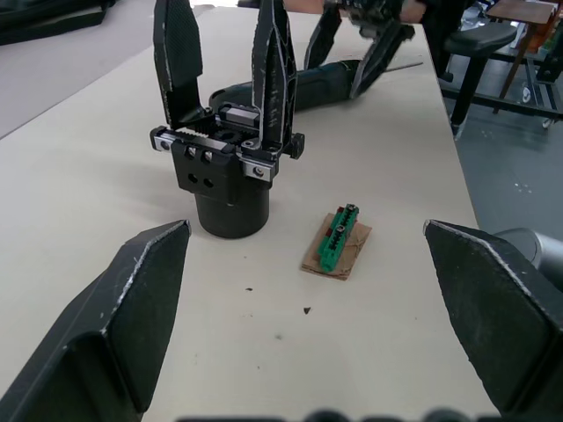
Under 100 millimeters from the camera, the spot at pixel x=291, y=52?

no

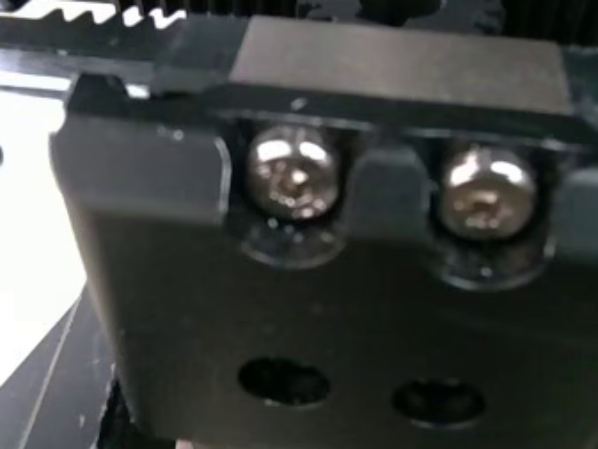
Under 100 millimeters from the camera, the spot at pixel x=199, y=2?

yes

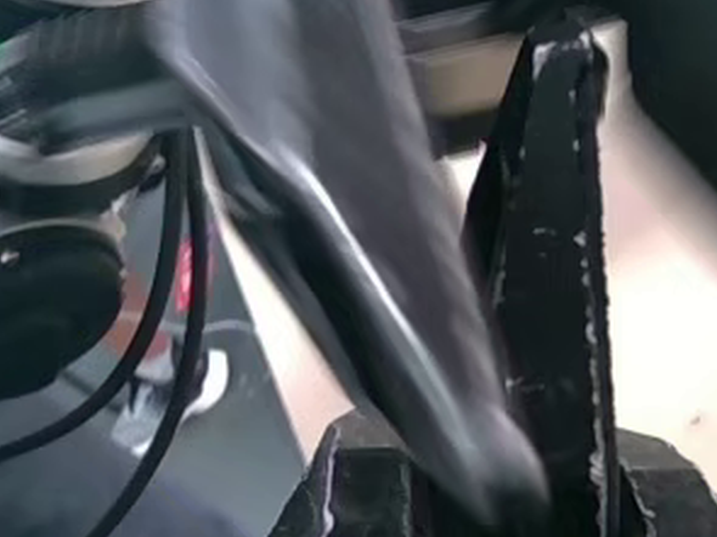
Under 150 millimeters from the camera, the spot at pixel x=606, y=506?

yes

